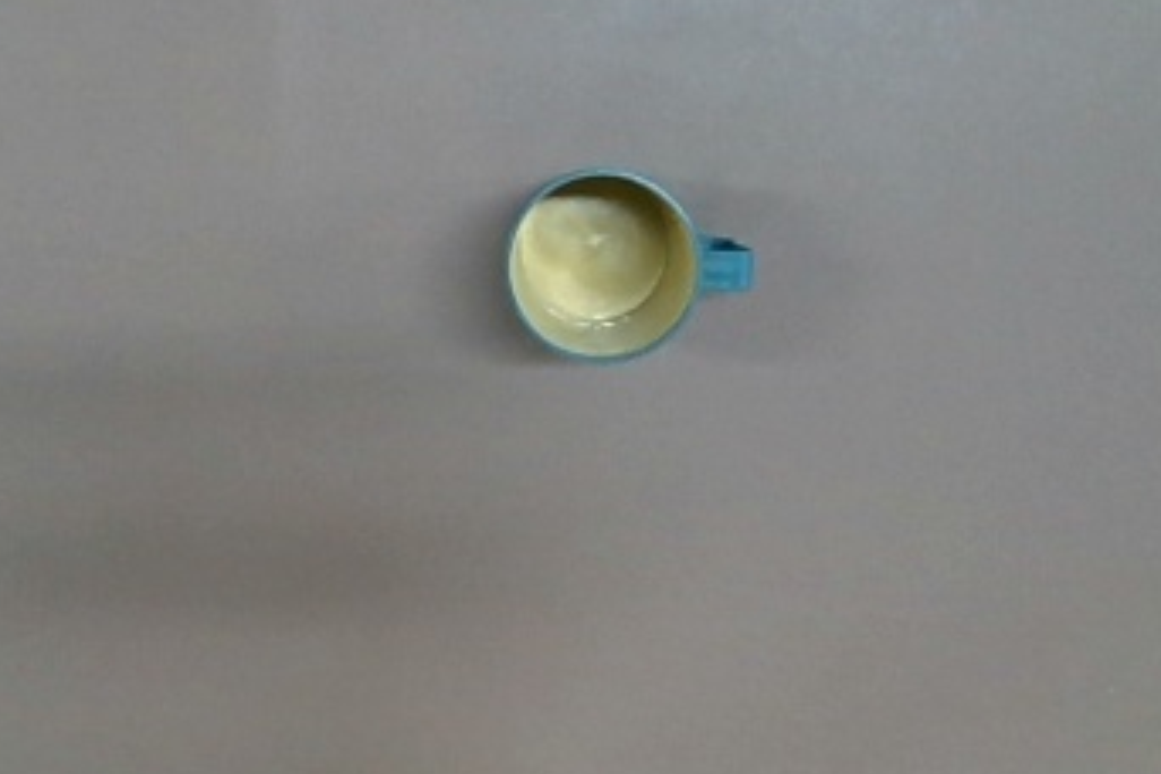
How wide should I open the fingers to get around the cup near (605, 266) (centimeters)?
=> Best guess: 9.2 centimeters.
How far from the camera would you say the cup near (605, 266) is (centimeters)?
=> About 63.7 centimeters from the camera.
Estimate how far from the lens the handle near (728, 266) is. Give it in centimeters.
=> That's 61.3 centimeters.
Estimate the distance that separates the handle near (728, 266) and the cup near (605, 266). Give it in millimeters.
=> roughly 60 millimeters
